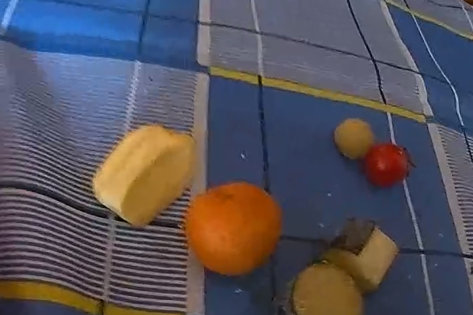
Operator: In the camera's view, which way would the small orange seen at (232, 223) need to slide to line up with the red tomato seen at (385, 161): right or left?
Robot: right
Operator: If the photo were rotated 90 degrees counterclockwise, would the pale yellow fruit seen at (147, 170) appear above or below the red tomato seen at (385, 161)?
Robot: below
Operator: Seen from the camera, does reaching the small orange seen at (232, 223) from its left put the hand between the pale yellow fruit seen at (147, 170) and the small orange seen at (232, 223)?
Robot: yes
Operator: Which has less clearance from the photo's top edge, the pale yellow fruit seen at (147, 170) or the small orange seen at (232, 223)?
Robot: the pale yellow fruit
